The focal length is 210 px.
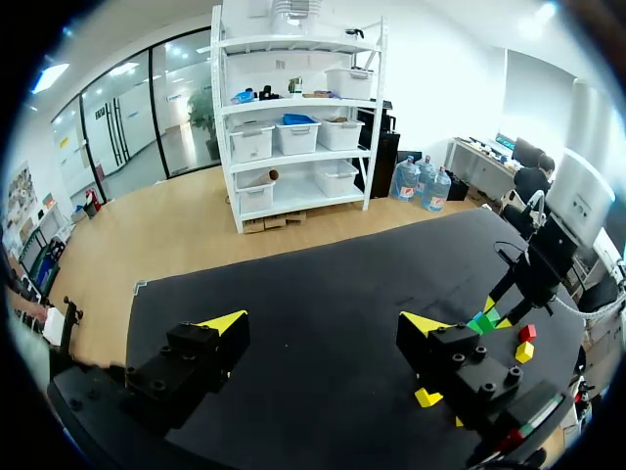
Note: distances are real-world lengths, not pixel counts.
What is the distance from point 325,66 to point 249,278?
5.985 ft

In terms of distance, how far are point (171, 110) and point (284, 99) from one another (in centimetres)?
212.0

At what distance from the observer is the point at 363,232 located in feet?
5.369

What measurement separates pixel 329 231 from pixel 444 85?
7.417 feet

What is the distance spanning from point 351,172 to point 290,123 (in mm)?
642

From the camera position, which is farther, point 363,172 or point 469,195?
point 469,195

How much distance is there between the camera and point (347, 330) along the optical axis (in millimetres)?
303

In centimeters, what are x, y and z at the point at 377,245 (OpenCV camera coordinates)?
(12.3, 1.3, 45.3)

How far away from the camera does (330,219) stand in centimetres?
175.1

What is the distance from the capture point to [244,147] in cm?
118.4

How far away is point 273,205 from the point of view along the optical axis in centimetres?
159.7

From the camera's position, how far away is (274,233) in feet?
5.248

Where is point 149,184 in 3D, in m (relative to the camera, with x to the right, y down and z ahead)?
(-2.734, -0.865, 2.309)

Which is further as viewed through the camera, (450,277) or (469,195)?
(469,195)

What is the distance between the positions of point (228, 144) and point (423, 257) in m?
1.285

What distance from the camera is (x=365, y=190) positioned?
69.91 inches

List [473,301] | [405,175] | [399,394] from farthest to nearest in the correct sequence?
[405,175]
[473,301]
[399,394]

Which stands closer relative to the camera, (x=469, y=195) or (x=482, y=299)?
(x=482, y=299)

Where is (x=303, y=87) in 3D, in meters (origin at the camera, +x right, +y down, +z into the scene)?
(-0.158, -1.280, 1.392)

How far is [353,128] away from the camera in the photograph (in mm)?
1362

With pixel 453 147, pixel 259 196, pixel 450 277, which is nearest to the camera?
pixel 450 277

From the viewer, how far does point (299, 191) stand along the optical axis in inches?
68.94

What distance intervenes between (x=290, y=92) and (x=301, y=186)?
0.850 meters
